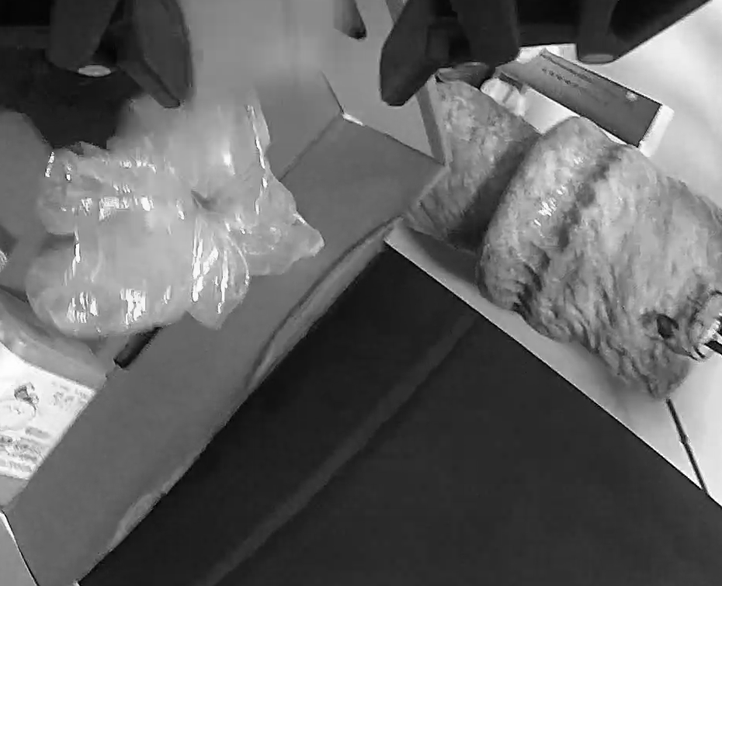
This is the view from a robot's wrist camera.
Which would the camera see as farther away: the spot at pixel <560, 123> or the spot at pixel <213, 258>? spot at pixel <560, 123>
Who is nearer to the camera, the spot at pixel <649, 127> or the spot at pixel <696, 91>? spot at pixel <649, 127>
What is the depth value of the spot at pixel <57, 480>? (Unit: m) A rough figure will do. 0.28
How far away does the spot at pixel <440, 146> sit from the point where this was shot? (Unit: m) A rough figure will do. 0.27
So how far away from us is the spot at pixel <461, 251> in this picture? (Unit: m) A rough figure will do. 0.42
